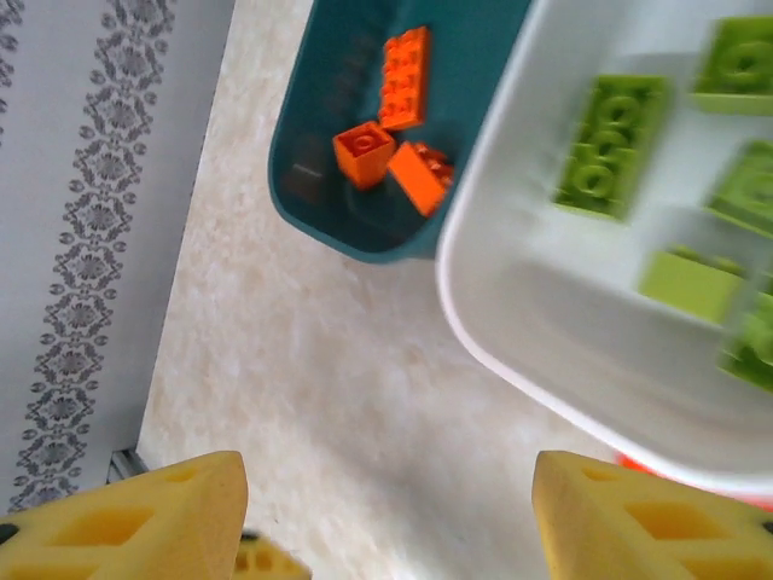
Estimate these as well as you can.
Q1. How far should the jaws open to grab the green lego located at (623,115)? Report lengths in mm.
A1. 31mm

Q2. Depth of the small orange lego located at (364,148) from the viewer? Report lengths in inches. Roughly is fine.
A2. 13in

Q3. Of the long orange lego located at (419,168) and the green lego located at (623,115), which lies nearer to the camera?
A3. the green lego

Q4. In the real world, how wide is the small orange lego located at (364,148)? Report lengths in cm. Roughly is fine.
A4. 4cm

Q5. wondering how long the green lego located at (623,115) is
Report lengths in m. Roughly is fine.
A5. 0.06m

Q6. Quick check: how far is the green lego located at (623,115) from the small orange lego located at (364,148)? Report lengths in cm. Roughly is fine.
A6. 17cm

